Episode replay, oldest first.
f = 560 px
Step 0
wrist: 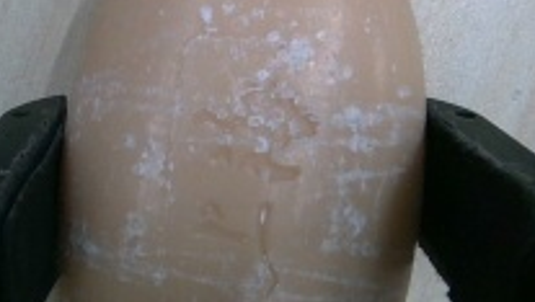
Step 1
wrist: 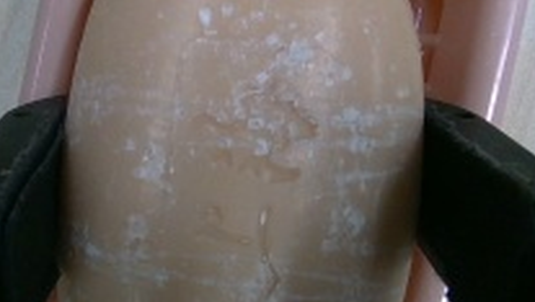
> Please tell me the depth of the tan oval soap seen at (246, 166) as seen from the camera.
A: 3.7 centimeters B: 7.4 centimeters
B
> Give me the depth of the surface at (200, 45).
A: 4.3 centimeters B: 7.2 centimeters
B
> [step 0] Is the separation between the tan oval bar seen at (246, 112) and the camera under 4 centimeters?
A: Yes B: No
B
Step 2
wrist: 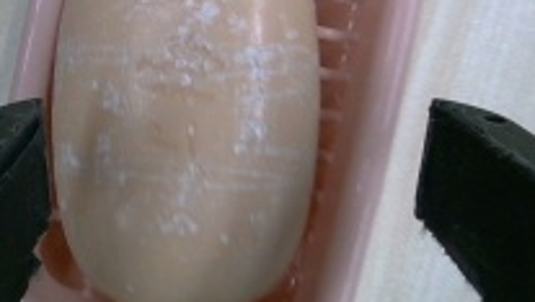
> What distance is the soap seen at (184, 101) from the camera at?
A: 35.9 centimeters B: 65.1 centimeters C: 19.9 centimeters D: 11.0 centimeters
D
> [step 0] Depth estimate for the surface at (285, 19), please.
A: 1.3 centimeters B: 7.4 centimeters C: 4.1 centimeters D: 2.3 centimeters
B
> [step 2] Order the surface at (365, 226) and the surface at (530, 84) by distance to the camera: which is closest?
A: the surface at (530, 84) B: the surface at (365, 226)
B
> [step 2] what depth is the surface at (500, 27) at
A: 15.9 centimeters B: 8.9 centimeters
A
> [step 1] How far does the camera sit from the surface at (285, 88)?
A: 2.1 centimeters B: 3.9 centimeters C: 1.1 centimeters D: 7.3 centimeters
D
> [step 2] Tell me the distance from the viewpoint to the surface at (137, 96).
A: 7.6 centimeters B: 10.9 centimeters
B
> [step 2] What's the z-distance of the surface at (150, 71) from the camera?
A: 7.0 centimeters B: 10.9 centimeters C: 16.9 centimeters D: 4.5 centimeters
B
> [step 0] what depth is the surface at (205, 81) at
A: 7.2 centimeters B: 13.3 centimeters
A
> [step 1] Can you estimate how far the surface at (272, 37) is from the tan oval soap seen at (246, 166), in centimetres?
1.7 centimeters
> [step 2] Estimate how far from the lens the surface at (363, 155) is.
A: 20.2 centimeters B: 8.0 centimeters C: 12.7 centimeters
C
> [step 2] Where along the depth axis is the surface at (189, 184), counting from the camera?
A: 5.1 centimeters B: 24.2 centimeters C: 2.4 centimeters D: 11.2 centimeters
D
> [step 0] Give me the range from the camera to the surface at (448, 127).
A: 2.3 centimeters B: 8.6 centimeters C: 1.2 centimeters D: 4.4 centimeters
B
